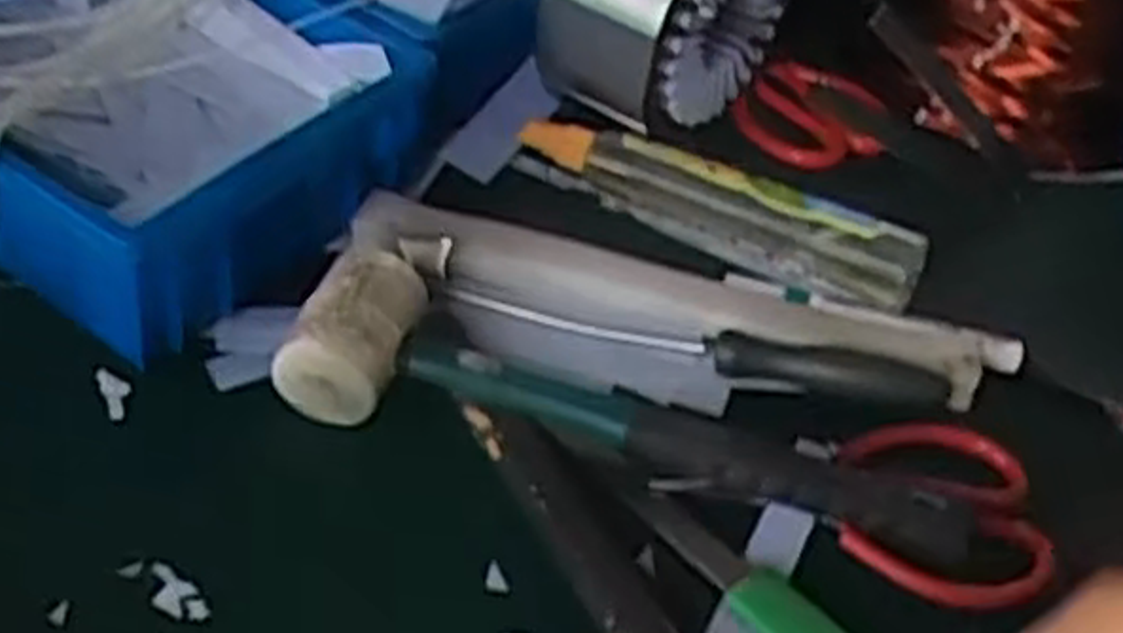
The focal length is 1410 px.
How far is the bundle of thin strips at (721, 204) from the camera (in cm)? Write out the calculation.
Edge pixels: (519, 140), (919, 283)
True span across the line of sight ≈ 22.0 cm
Apparent span = √((919 - 519)² + (283 - 140)²) = 425 px
Depth = focal length · true span / apparent span = 1410 · 22.0 / 425 = 73.0 cm
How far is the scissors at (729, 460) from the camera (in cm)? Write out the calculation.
Edge pixels: (410, 375), (1045, 537)
True span across the line of sight ≈ 28.4 cm
Apparent span = √((1045 - 410)² + (537 - 375)²) = 655 px
Depth = focal length · true span / apparent span = 1410 · 28.4 / 655 = 61.1 cm
